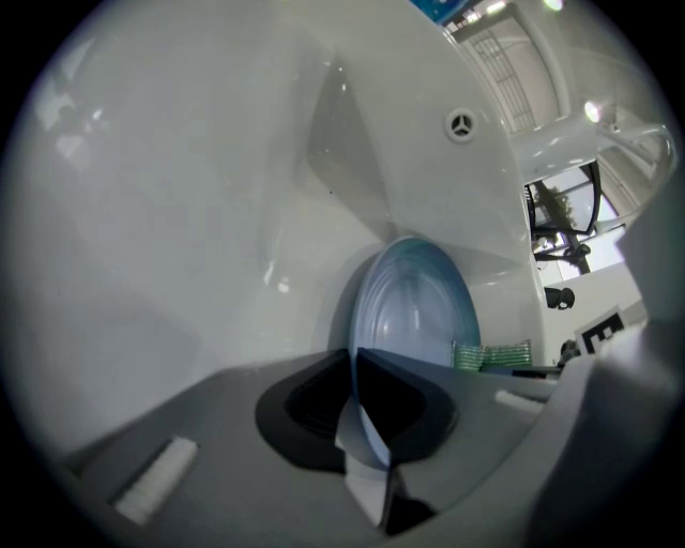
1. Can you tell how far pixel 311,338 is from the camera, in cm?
I'd estimate 10.0 centimeters.
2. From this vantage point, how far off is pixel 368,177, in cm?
Roughly 12.2 centimeters from the viewpoint.
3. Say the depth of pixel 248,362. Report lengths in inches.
I'd estimate 2.9 inches.
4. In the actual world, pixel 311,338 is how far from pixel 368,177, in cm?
Best guess: 13.1 centimeters.
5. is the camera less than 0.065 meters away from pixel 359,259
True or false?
False.
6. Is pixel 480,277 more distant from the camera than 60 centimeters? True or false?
False.
